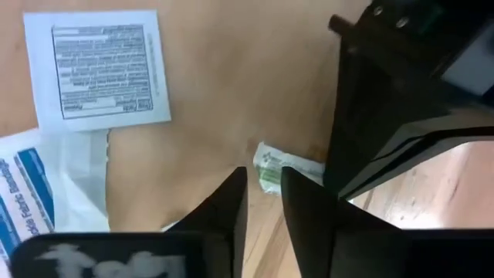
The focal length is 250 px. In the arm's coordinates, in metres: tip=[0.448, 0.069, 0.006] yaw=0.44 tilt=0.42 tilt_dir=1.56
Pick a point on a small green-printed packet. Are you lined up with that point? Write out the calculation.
Small green-printed packet: pixel (277, 168)
Where the gripper would land: (261, 177)
Offset right in the image: about 0.008 m
Offset up in the image: about 0.004 m
Image right, in the arm's axes = (cos(yaw), sin(yaw)) = (cos(0.44), sin(0.44)) = (0.905, 0.426)
Image up, in the arm's axes = (-sin(yaw), cos(yaw)) = (-0.426, 0.905)
Move = offset right * image right + offset up * image up = 0.008 * (0.905, 0.426) + 0.004 * (-0.426, 0.905) = (0.006, 0.007) m
Goal = tip + move = (0.448, 0.069) + (0.006, 0.007) = (0.454, 0.076) m
Distance to move = sqrt(0.006^2 + 0.007^2) = 0.009 m
Lined up (within 0.02 m)? 0.009 < 0.02, so yes
